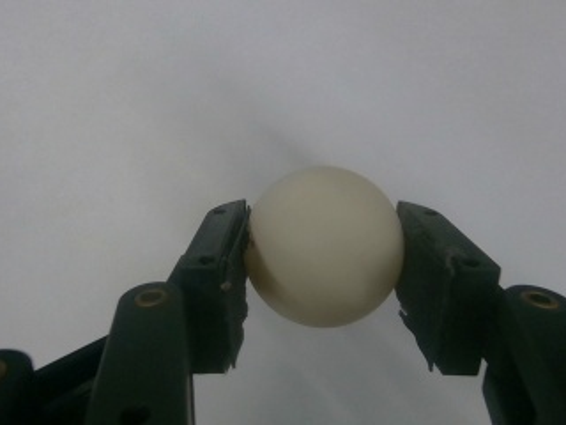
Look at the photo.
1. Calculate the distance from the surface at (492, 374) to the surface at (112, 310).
169 millimetres
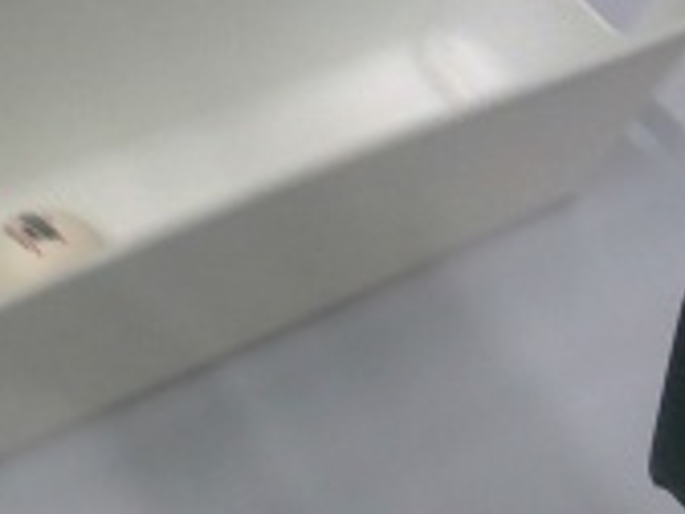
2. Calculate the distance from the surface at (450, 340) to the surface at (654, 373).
67 millimetres
